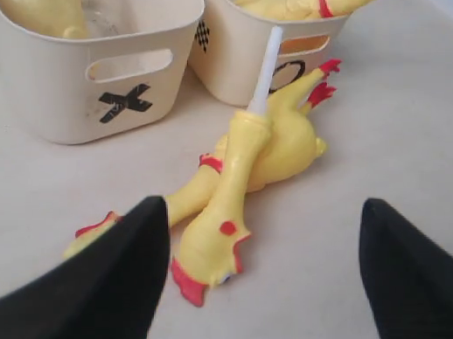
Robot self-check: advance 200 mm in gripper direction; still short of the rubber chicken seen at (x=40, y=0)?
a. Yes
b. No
a

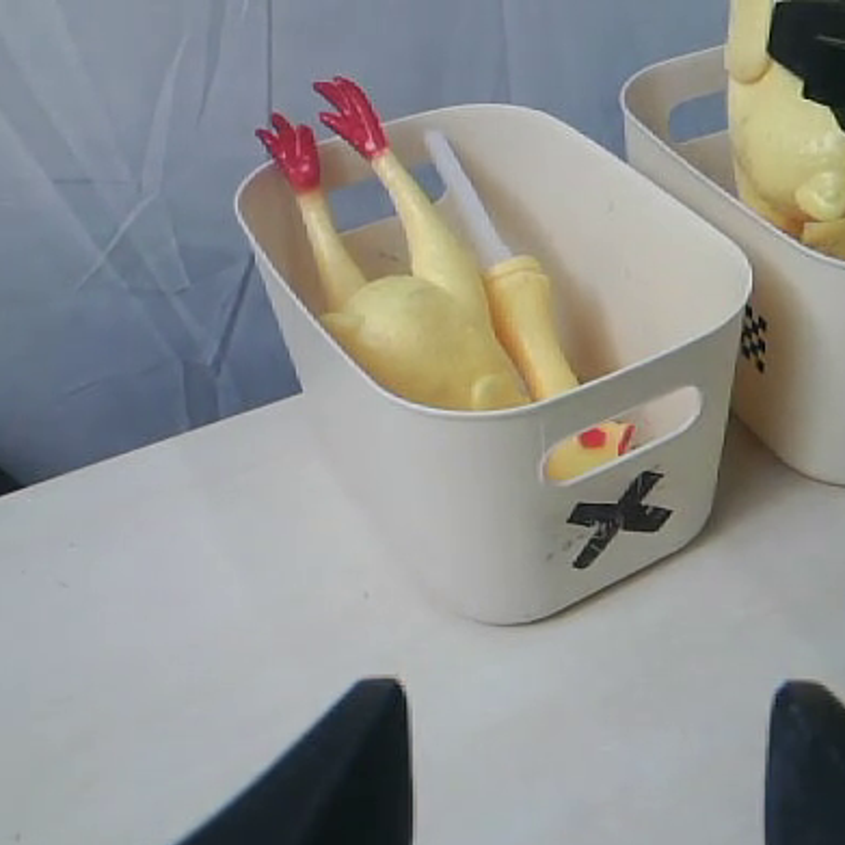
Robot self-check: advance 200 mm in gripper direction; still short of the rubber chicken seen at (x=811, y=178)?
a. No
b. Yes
b

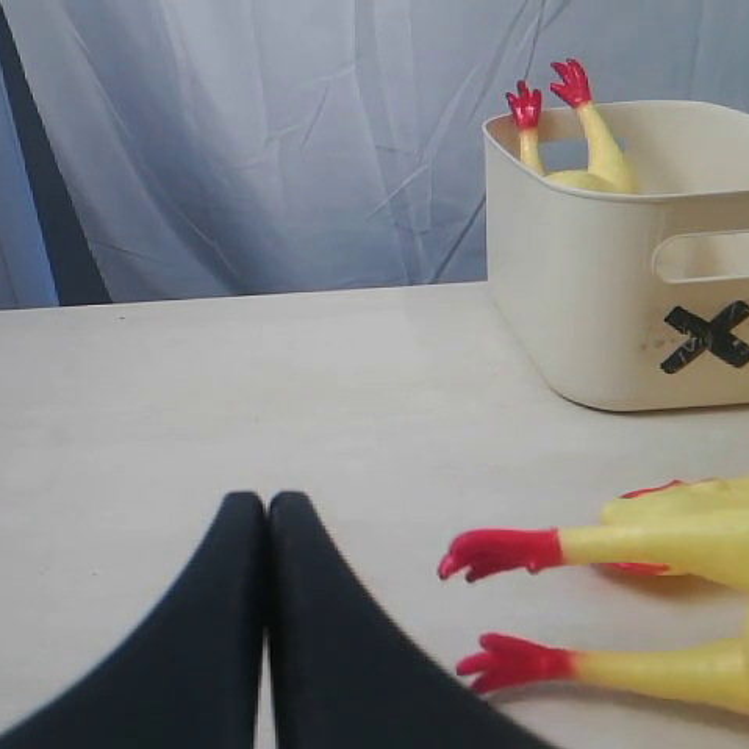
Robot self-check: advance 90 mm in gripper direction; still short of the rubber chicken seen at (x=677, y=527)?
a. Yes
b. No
a

